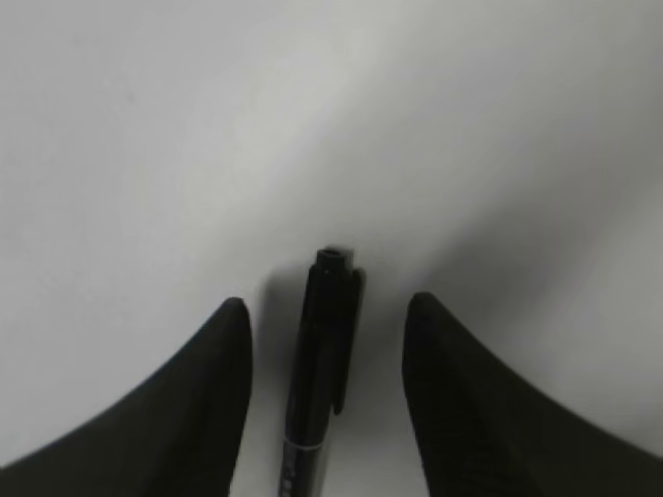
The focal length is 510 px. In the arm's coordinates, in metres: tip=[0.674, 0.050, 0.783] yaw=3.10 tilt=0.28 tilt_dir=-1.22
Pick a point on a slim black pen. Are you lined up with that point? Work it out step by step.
Slim black pen: at (320, 363)
Spot straight below the gripper: (330, 327)
Error right in the image ≈ -0.003 m
Error up in the image ≈ -0.010 m
Image right, in the arm's axes = (cos(yaw), sin(yaw)) = (cos(3.10), sin(3.10)) = (-0.999, 0.042)
Image up, in the arm's axes = (-sin(yaw), cos(yaw)) = (-0.042, -0.999)
Move = error right * image right + error up * image up = -0.003 * (-0.999, 0.042) + (-0.010) * (-0.042, -0.999) = (0.003, 0.010) m
New position = tip + move = (0.674, 0.050) + (0.003, 0.010) = (0.677, 0.060) m
Length of the move = sqrt(0.003^2 + 0.010^2) = 0.010 m
Lined up (within 0.02 m)? 0.010 < 0.02, so yes
